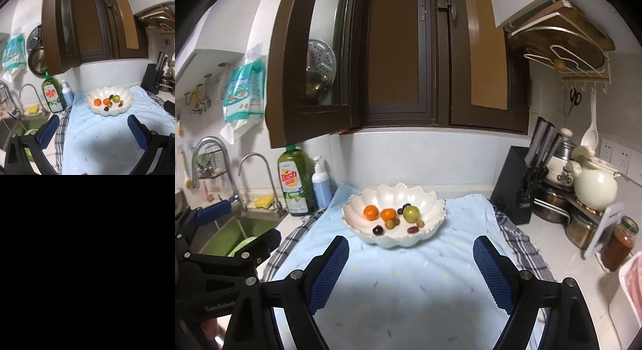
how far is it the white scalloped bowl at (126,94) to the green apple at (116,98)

8.2 centimeters.

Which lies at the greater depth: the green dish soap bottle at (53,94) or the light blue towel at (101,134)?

The green dish soap bottle.

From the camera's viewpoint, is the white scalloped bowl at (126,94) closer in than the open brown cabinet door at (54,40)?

No.

